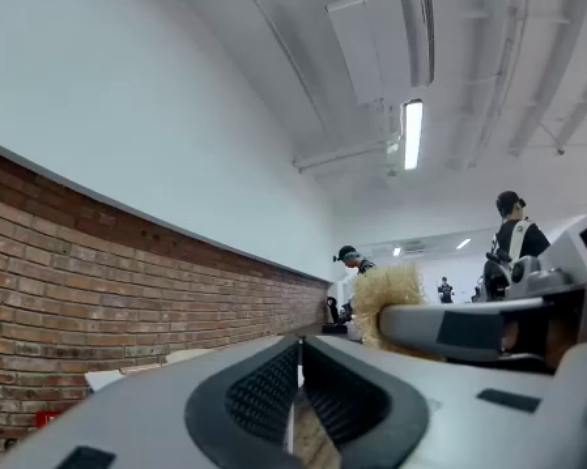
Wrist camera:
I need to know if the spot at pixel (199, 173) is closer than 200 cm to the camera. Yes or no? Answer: yes
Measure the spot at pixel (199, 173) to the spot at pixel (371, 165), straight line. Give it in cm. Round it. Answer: approx. 278 cm
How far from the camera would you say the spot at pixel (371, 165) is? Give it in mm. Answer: approx. 3030 mm
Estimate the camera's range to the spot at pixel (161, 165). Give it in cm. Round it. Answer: approx. 88 cm
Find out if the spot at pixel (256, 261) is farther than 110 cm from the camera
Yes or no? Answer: yes
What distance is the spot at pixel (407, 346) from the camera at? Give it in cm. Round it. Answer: approx. 11 cm
